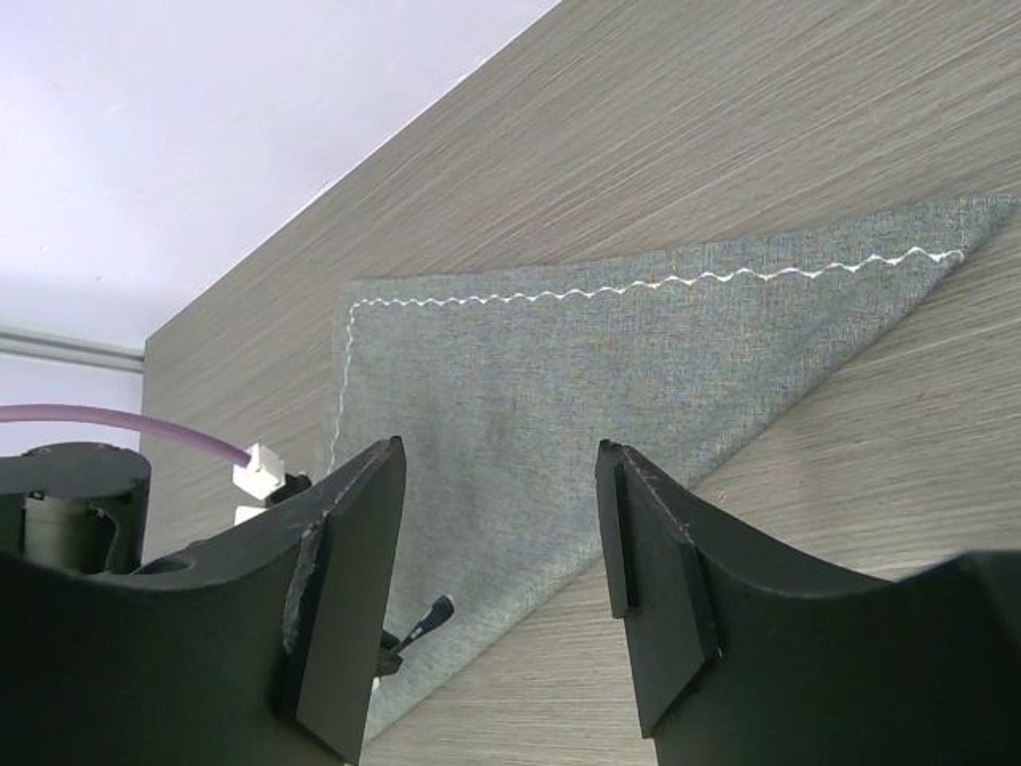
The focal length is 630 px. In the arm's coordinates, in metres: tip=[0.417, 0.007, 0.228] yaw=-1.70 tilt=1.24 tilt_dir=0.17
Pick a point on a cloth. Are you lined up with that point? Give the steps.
Cloth: pixel (672, 351)
Where the gripper would land if lowered vertically: (787, 505)
Error right in the picture ≈ -0.053 m
Error up in the picture ≈ 0.088 m
Picture right, in the arm's axes = (cos(yaw), sin(yaw)) = (cos(-1.70), sin(-1.70)) = (-0.129, -0.992)
Picture up, in the arm's axes = (-sin(yaw), cos(yaw)) = (0.992, -0.129)
Move = error right * picture right + error up * picture up = -0.053 * (-0.129, -0.992) + 0.088 * (0.992, -0.129) = (0.094, 0.041) m
New position = tip + move = (0.417, 0.007) + (0.094, 0.041) = (0.511, 0.048) m
Distance to move = sqrt(0.094^2 + 0.041^2) = 0.103 m
Lined up (within 0.02 m)? 0.103 >= 0.02, so no
